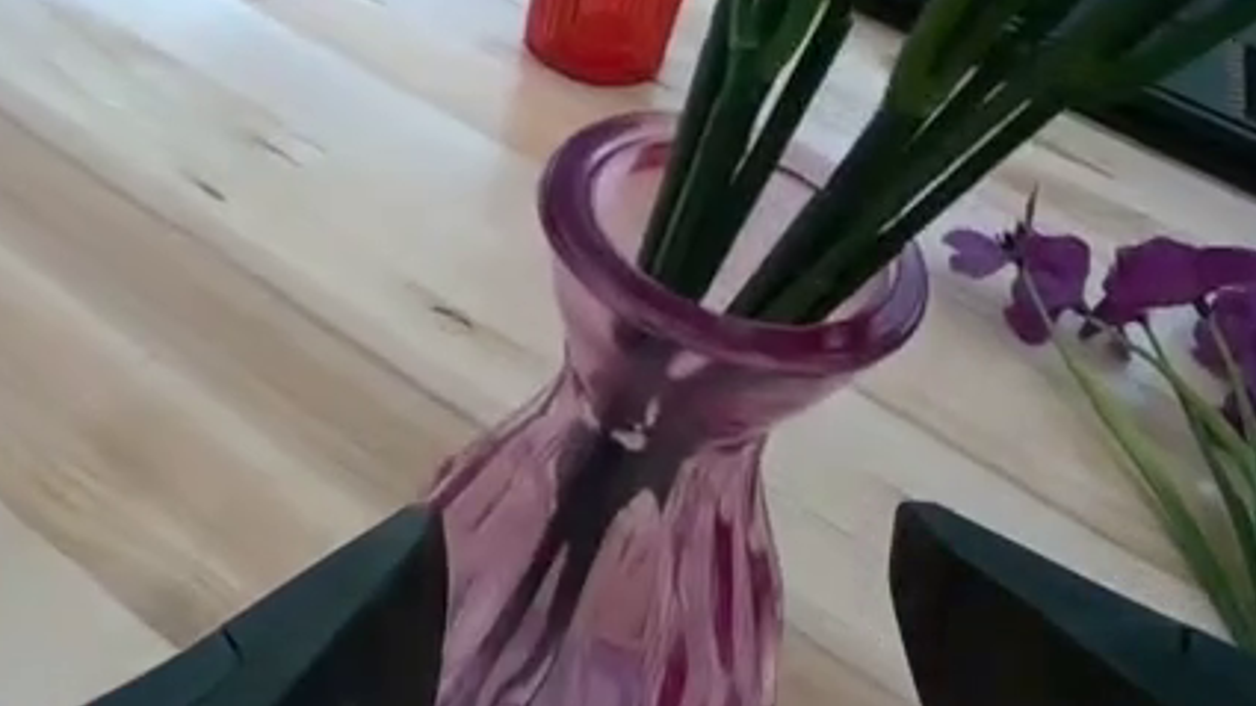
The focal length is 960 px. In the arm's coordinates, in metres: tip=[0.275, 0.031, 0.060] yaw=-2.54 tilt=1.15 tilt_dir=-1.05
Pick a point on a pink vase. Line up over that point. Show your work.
Pink vase: at (613, 627)
Going straight down, the gripper lands at: (678, 548)
Offset right in the picture ≈ -0.004 m
Offset up in the picture ≈ -0.002 m
Picture right, in the arm's axes = (cos(yaw), sin(yaw)) = (cos(-2.54), sin(-2.54)) = (-0.824, -0.566)
Picture up, in the arm's axes = (-sin(yaw), cos(yaw)) = (0.566, -0.824)
Move = offset right × picture right + offset up × picture up = -0.004 × (-0.824, -0.566) + (-0.002) × (0.566, -0.824) = (0.002, 0.004) m
Target = tip + move = (0.275, 0.031) + (0.002, 0.004) = (0.277, 0.035) m
Distance to move = √(0.002² + 0.004²) = 0.004 m
Lined up already (within 0.02 m)? 0.004 < 0.02, so yes
